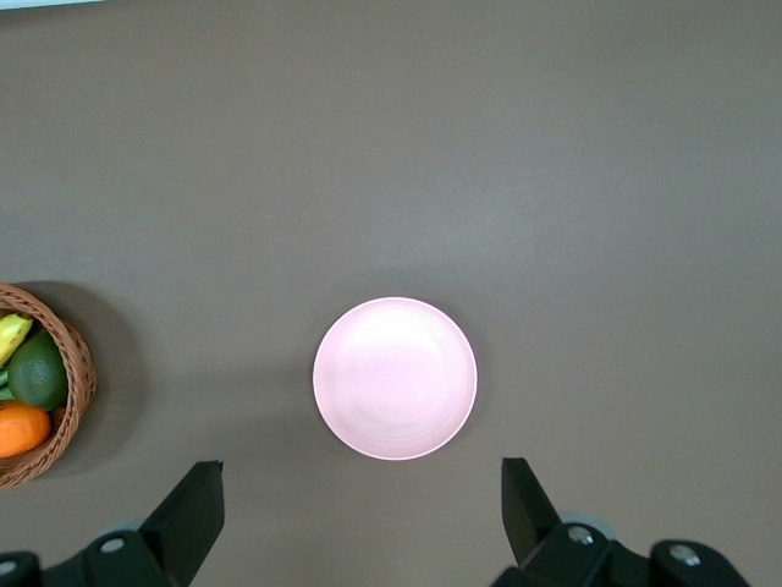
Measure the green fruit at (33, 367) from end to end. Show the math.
Actual span ≈ 7.9 cm
Opposite edges: (22, 345), (53, 407)
Apparent span = √((53 - 22)² + (407 - 345)²) = 69 px
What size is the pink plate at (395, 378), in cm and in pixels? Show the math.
Actual span ≈ 19.5 cm
Opposite edges: (394, 297), (394, 459)
Apparent span = 459 - 297 = 162 px
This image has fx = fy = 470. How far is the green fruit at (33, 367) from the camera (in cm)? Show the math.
Depth = focal length · actual span / apparent span = 470 · 7.9 / 69 = 53.8 cm
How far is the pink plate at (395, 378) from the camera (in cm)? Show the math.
Depth = focal length · actual span / apparent span = 470 · 19.5 / 162 = 56.6 cm
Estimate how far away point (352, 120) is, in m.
0.587
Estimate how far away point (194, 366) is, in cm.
59.6
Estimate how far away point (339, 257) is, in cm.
59.0
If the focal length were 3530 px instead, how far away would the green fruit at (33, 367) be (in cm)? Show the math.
Depth = focal length · actual span / apparent span = 3530 · 7.9 / 69 = 404.2 cm
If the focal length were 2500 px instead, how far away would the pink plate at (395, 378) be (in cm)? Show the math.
Depth = focal length · actual span / apparent span = 2500 · 19.5 / 162 = 300.9 cm
